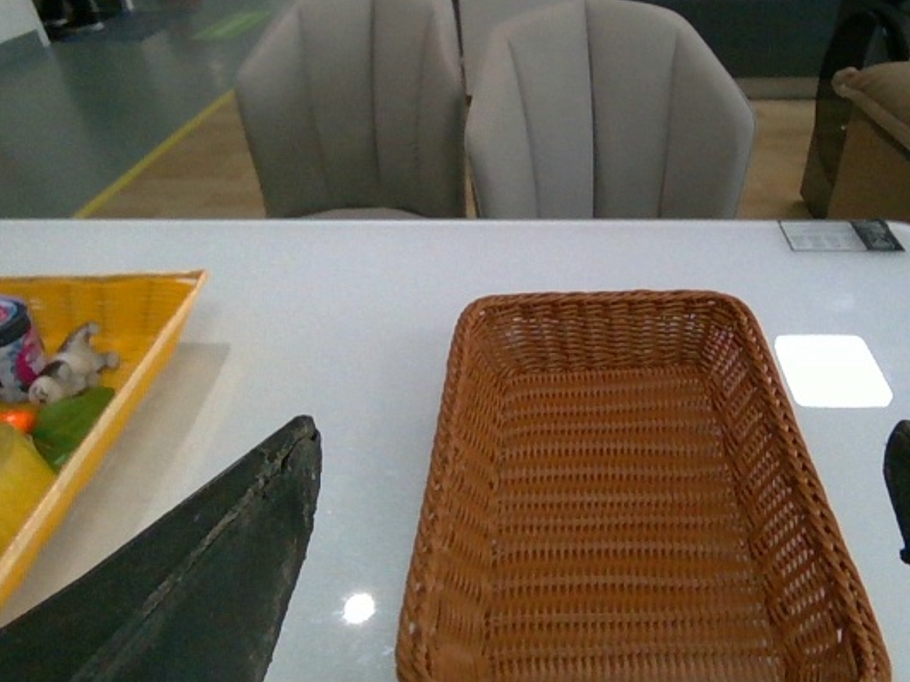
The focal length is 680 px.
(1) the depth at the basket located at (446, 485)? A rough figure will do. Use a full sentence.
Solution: The estimated depth of the basket located at (446, 485) from the camera is 0.42 meters.
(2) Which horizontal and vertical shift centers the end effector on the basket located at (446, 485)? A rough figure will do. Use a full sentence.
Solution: In the wrist camera view, aligning the jaws with the basket located at (446, 485) takes a move of 0.07 meters to the left and 0.25 meters down.
